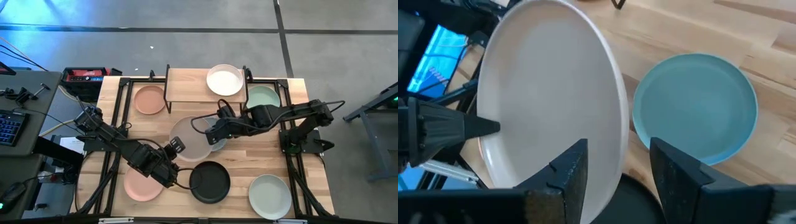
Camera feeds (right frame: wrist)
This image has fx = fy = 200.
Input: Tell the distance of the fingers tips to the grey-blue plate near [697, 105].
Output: Around 0.276 meters, I'd say.
